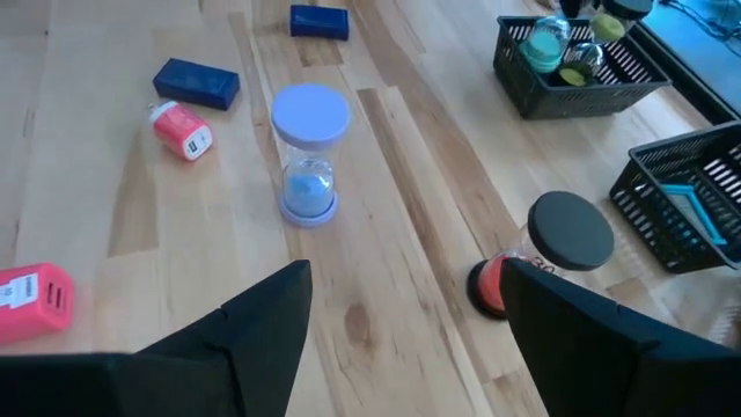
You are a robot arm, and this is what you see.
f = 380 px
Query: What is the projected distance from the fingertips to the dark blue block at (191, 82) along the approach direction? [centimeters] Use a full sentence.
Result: The remaining forward travel before the fingers are even with the dark blue block at (191, 82) is 24.1 cm.
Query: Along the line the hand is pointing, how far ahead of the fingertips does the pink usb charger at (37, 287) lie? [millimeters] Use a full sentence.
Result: Moving straight along its axis, the tool tip reaches the level of the pink usb charger at (37, 287) after 78 mm.
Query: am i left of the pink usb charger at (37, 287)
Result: No.
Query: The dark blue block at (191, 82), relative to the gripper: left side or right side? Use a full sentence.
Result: Relative to my fingers, the dark blue block at (191, 82) is on my left.
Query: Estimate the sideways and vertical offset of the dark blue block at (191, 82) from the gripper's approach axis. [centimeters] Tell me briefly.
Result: Go 17.2 cm to the left and 4.4 cm up.
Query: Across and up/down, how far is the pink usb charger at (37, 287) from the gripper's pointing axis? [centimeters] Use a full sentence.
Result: The gripper should go 19.8 cm to the left and 5.7 cm down.
